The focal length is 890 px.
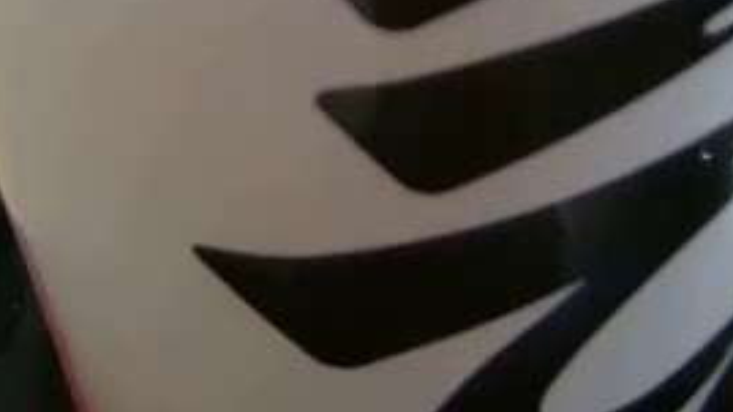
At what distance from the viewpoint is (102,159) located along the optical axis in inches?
2.21

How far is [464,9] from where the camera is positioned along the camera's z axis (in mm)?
49

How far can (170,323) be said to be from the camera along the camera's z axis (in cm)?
6.4

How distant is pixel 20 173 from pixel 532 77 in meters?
0.04

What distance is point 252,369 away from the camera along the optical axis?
0.07 m

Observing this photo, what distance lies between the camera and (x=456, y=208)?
57 mm

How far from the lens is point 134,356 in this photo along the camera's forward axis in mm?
68

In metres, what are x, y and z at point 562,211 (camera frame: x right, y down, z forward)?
(0.012, 0.000, 0.058)

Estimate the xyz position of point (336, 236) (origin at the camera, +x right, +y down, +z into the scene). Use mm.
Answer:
(-2, 2, 58)

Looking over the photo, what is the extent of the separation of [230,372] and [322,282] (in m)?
0.01

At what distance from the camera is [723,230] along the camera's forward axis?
0.206ft

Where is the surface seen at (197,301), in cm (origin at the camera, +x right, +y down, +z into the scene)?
(-1.2, 0.7, 6.2)

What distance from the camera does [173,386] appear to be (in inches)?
2.69

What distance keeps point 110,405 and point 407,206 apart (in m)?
0.04

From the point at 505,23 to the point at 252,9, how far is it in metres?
0.01

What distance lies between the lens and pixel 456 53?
0.05m
